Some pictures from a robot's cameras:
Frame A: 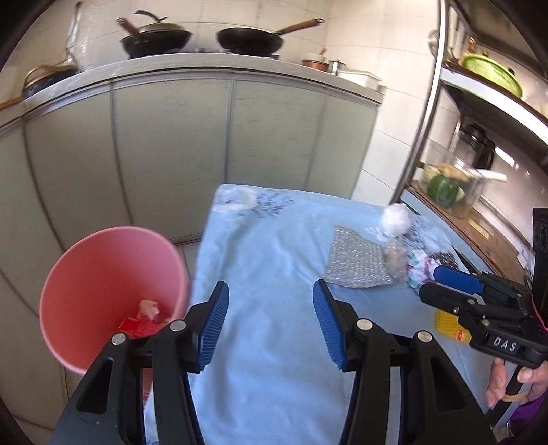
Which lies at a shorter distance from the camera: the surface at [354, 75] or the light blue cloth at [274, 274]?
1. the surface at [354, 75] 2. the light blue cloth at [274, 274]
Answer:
2.
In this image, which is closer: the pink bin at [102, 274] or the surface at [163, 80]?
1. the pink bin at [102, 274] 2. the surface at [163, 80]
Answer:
1.
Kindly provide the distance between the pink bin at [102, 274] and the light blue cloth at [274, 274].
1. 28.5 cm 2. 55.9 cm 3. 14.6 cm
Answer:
1.
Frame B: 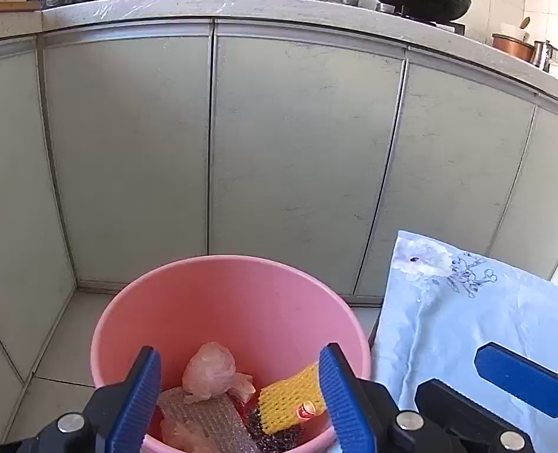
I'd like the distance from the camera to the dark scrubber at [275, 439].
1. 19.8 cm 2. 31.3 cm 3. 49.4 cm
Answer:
2.
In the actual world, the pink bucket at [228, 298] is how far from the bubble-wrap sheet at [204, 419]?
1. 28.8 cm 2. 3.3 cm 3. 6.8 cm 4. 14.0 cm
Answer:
4.
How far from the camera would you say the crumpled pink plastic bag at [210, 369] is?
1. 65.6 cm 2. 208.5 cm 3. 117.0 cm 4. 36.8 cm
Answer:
4.
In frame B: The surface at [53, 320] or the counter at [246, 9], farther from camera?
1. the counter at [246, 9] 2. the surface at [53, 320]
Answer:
2.
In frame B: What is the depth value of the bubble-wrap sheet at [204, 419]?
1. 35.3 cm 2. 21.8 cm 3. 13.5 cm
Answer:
1.
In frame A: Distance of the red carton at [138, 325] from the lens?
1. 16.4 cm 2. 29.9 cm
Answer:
2.
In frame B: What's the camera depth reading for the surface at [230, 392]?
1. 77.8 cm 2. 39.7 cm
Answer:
2.
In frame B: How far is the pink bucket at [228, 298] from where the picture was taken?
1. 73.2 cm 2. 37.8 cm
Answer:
2.
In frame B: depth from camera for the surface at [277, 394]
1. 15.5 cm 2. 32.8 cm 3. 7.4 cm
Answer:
2.
